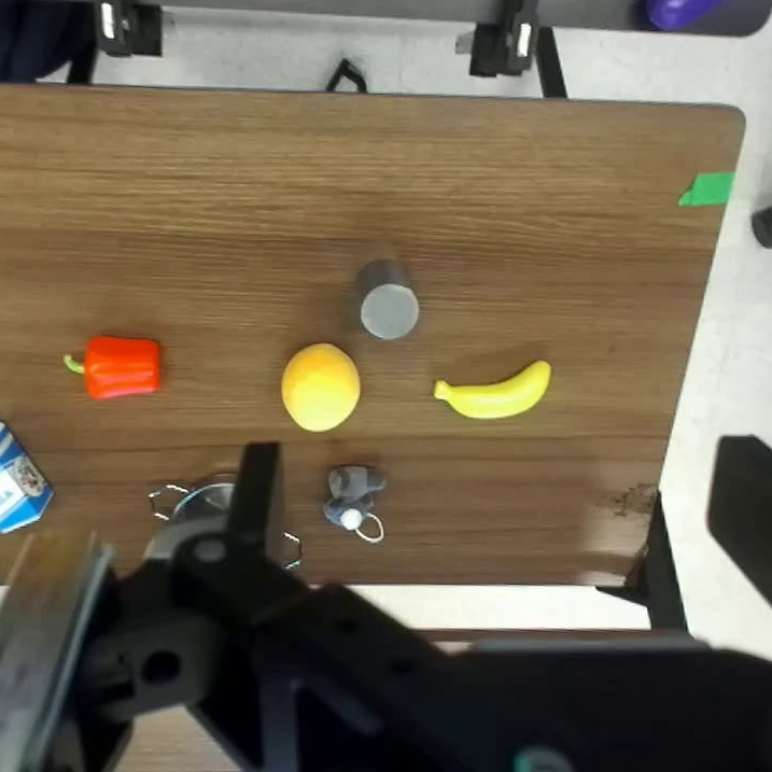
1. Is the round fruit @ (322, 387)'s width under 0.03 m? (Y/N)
N
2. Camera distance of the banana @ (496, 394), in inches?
26.4 in
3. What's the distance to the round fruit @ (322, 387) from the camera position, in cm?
62.0 cm
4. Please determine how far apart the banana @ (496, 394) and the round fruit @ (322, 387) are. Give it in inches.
6.1 in
